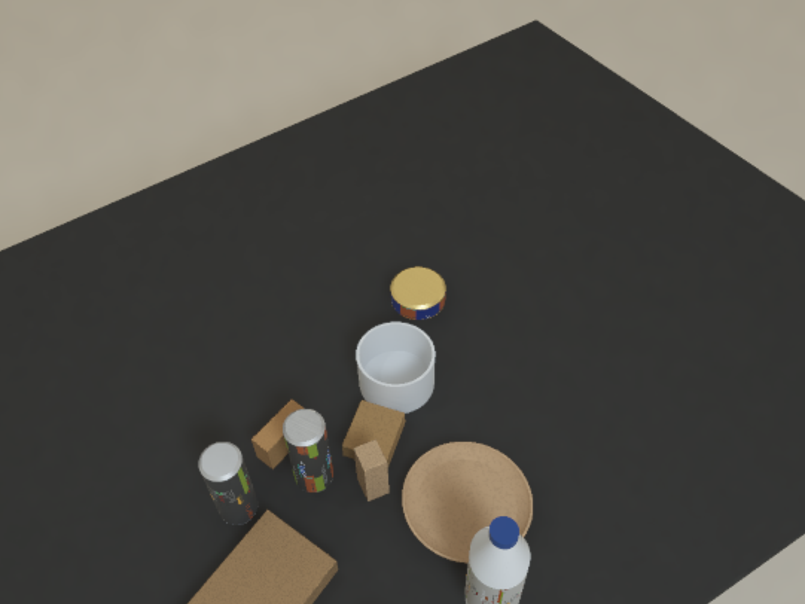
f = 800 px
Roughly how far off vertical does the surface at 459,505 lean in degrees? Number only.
90

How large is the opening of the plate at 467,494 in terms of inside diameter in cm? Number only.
15.9

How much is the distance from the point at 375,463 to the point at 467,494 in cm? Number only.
14.3

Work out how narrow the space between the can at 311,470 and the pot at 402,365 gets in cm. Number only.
10.6

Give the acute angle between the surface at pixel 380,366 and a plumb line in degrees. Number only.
89

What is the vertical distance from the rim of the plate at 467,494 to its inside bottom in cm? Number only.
1.5

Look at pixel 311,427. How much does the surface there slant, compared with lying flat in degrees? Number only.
1

